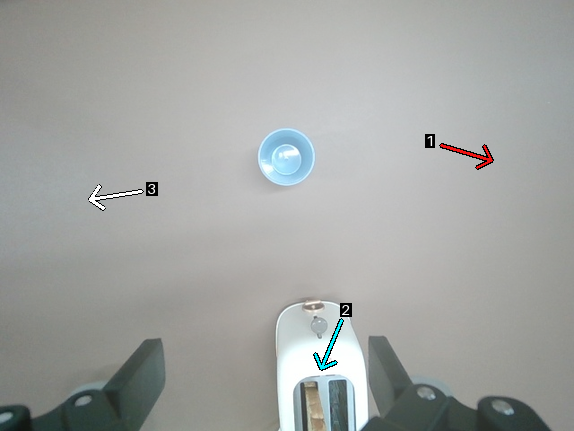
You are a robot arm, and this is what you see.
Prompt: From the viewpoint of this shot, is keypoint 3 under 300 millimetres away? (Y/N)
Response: N

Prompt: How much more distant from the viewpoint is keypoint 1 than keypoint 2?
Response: About 129 millimetres

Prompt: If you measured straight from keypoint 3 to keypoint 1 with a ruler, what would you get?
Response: About 723 millimetres

